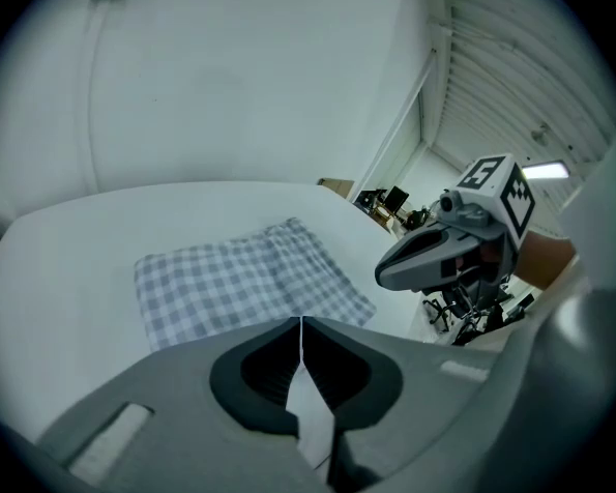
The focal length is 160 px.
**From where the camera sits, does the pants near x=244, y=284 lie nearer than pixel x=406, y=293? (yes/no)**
yes

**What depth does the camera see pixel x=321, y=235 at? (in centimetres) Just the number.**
38.3

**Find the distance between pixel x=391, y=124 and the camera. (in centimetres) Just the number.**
119.9

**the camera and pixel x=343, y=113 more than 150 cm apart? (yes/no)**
no

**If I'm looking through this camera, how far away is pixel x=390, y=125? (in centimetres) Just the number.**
120.3

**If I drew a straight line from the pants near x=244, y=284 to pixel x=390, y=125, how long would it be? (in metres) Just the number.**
1.832

